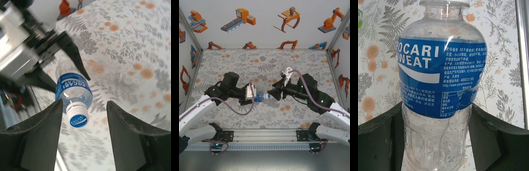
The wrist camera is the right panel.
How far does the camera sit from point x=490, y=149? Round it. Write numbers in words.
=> Eight centimetres
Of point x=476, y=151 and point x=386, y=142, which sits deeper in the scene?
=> Point x=476, y=151
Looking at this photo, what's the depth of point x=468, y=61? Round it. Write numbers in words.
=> Eight centimetres
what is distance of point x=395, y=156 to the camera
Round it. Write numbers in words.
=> Ten centimetres
